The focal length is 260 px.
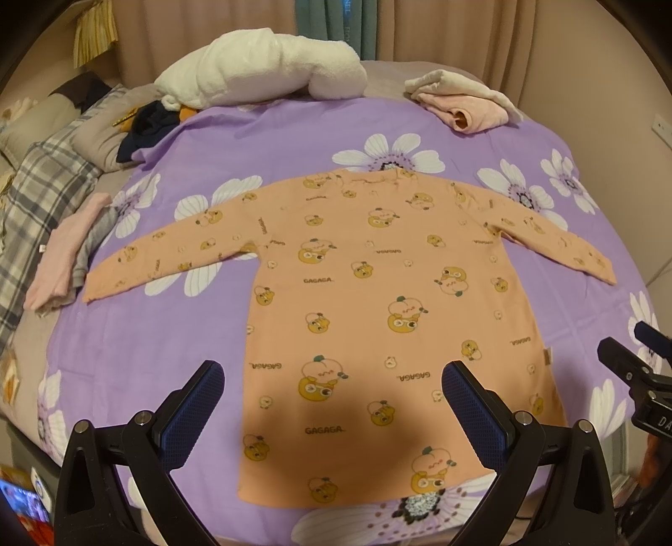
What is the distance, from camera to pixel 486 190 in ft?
1.32

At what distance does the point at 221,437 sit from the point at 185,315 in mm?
157

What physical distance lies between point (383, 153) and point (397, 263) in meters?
0.29

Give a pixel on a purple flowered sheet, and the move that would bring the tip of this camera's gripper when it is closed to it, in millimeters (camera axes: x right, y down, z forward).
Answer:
(139, 345), offset (-255, 39, 131)

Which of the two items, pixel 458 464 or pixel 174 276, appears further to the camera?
pixel 174 276

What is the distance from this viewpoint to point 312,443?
20.6 cm

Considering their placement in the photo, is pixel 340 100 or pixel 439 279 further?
pixel 340 100

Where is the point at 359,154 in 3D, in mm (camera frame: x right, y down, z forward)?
(50, -272, 475)

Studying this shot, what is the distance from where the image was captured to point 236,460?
196 millimetres

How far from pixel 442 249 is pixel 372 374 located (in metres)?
0.20

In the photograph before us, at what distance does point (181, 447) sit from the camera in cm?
6.4

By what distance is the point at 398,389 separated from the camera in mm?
234

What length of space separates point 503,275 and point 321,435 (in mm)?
302

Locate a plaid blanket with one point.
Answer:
[38,202]

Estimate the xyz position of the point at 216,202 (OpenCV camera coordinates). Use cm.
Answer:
(-20.9, -15.2, 40.7)

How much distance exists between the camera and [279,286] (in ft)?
0.98

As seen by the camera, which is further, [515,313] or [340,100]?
[340,100]

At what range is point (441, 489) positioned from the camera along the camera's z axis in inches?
6.90

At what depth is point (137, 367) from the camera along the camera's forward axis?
246mm

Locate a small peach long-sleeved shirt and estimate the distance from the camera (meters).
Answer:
[378, 303], 0.289 meters
